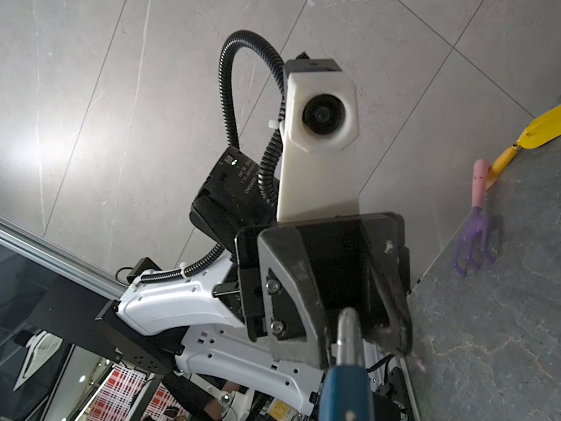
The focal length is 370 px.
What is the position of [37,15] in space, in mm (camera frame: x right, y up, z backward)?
(-391, 298, -732)

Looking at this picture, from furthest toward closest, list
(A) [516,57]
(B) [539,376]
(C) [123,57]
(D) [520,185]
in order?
(C) [123,57]
(A) [516,57]
(D) [520,185]
(B) [539,376]

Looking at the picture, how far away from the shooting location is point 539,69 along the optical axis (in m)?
0.631

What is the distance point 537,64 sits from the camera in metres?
0.629

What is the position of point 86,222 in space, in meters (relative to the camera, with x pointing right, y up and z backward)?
(-0.377, -0.028, -0.831)

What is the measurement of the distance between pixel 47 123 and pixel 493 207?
81.1 cm

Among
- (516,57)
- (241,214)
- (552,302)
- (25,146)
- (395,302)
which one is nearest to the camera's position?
(395,302)

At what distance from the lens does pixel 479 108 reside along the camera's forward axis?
0.664 m

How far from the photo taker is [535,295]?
396 mm

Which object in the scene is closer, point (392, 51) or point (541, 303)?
point (541, 303)

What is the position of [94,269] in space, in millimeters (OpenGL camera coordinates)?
(-379, -122, -858)

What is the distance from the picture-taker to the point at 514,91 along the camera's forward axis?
647 millimetres

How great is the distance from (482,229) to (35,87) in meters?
0.805

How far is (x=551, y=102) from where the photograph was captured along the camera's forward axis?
640mm

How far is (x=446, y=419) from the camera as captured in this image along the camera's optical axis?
1.407 ft

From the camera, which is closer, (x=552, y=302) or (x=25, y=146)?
(x=552, y=302)

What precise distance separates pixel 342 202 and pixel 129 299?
0.336 m

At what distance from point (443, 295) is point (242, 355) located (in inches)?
13.38

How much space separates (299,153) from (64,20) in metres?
0.692

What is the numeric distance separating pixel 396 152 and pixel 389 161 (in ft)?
0.067

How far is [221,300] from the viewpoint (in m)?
0.369

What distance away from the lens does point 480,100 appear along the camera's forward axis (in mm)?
660

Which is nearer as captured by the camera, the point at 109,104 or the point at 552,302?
the point at 552,302
